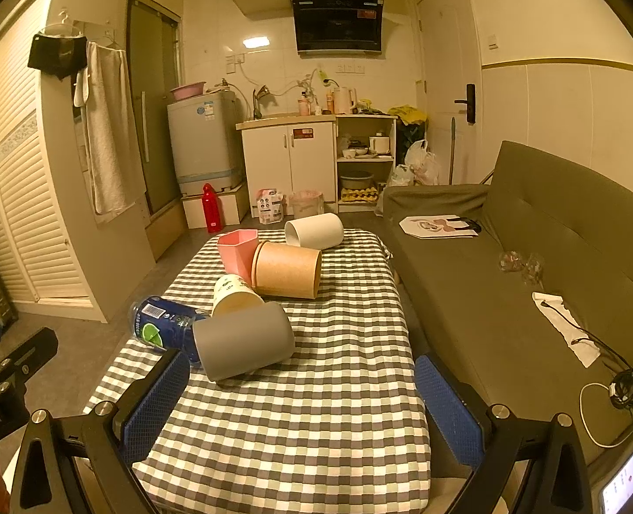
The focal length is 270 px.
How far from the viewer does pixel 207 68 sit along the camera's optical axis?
189.6cm

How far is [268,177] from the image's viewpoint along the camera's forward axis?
80.22 inches

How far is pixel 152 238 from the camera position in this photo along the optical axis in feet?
5.204

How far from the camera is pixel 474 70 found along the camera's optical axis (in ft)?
3.668

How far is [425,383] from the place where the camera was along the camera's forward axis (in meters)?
0.094

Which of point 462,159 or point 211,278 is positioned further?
point 462,159

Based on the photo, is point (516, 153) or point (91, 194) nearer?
point (516, 153)

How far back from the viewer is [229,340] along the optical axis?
25.3 cm

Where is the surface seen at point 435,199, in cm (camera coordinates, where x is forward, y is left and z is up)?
(118.4, -56.8, 27.8)

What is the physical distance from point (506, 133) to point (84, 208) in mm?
2091

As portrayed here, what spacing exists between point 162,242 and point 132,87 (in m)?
1.150

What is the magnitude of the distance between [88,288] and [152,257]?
0.617 metres

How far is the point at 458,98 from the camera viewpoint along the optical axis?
139.6 centimetres

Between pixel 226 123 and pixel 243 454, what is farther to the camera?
pixel 226 123

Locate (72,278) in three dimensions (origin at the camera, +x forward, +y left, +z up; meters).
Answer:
(0.958, 1.242, -0.084)

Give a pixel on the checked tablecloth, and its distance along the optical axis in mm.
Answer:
(304,426), 221 mm

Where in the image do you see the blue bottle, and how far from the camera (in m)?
(162, 322), 0.271 m

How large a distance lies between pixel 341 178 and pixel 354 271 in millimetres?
1798

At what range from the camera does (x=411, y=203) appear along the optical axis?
119.8cm
